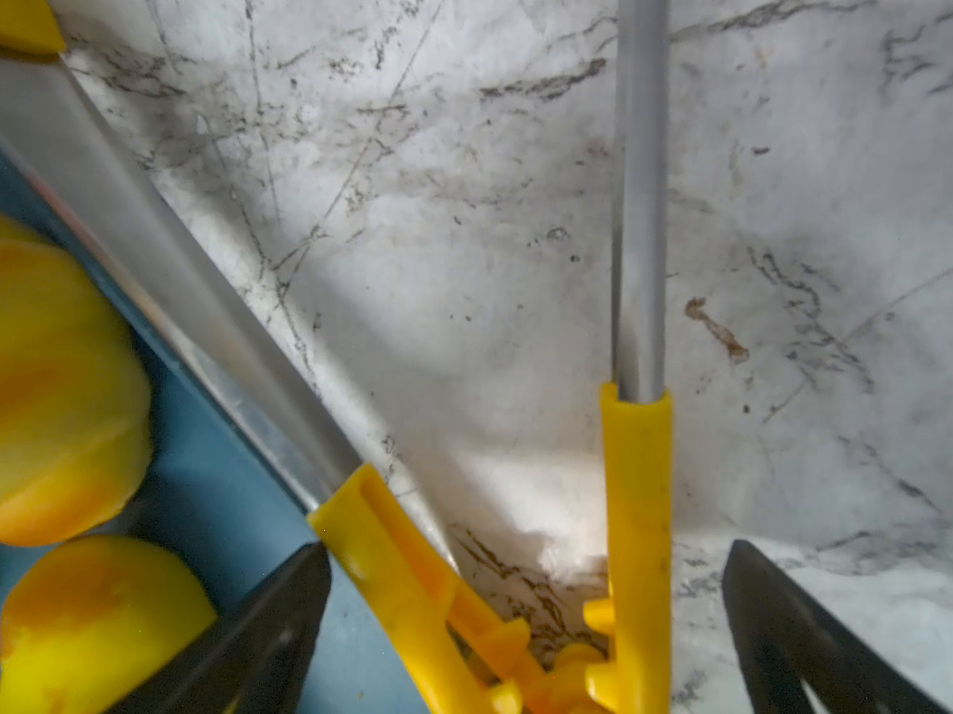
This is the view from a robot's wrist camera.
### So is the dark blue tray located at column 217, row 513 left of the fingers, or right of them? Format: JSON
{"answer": "left"}

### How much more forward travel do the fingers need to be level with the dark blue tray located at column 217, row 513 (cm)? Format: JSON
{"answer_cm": 2.4}

